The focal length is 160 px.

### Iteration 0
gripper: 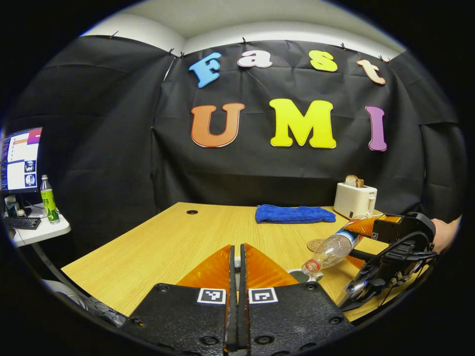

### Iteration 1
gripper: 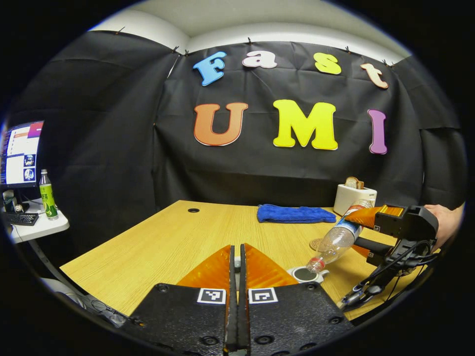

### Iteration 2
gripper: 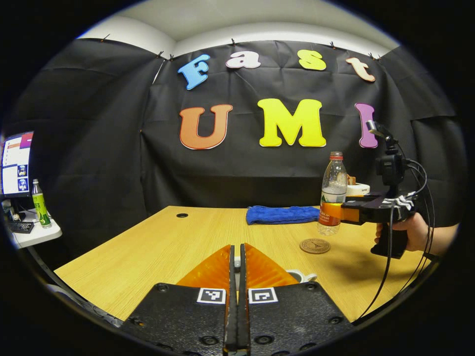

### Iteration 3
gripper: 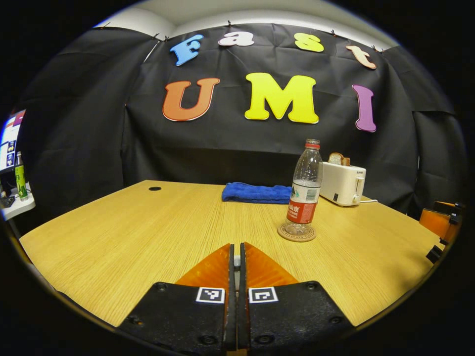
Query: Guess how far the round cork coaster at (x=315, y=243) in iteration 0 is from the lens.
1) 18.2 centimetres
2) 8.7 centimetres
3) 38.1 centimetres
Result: 3
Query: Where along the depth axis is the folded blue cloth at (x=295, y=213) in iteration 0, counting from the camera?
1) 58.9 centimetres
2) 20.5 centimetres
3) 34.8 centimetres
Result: 1
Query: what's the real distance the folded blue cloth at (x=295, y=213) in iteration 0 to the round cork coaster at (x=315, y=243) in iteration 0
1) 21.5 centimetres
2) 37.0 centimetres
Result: 1
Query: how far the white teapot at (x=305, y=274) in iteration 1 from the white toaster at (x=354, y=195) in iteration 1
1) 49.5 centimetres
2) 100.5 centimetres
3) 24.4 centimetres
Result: 1
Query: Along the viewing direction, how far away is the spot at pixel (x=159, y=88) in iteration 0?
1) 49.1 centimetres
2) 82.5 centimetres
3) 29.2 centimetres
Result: 2
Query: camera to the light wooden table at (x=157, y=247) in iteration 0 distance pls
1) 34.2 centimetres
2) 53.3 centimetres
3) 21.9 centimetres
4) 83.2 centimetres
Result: 1
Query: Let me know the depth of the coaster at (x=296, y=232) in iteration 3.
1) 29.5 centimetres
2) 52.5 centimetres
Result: 1
